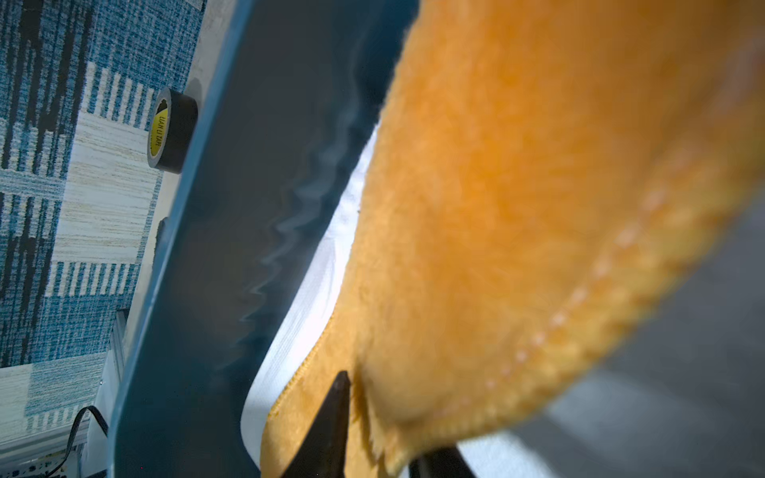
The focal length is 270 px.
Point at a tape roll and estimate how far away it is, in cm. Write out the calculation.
Pixel: (173, 110)
Edges: (157, 168), (180, 93)
Apparent size = sqrt((180 - 157)^2 + (168 - 93)^2) = 78 px
Real size ≈ 10.0 cm
Depth = focal length * real size / apparent size = 270 * 10.0 / 78 = 34.6 cm
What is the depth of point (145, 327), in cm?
12.1
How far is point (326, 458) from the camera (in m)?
0.06
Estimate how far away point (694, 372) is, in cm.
7.6
